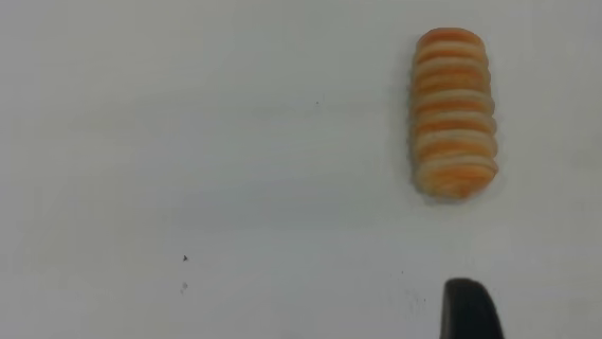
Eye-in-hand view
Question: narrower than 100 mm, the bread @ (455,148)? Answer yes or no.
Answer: yes

